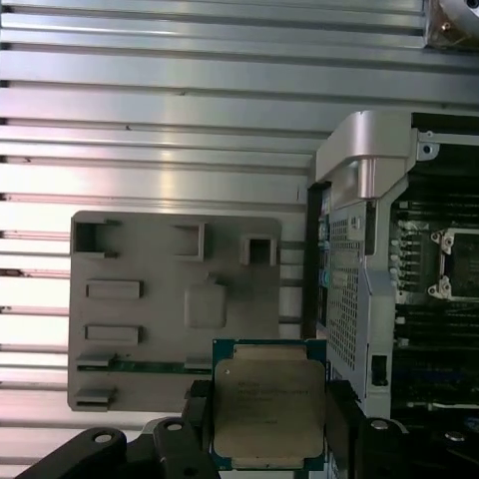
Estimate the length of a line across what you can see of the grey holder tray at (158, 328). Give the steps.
Physical span ≈ 21.8 cm
Edges: (69, 310), (279, 315)
Span in the image = √((279 - 69)² + (315 - 310)²) = 210 px
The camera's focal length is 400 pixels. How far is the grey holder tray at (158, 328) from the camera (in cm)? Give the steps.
Distance from the camera = focal length × physical span / span in the image = 400 × 21.8 / 210 = 41.5 cm
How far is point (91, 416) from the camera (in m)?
0.417
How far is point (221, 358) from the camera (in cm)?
15.3
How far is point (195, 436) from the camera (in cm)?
10.4
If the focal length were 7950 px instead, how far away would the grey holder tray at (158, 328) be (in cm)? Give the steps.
Distance from the camera = focal length × physical span / span in the image = 7950 × 21.8 / 210 = 825.3 cm
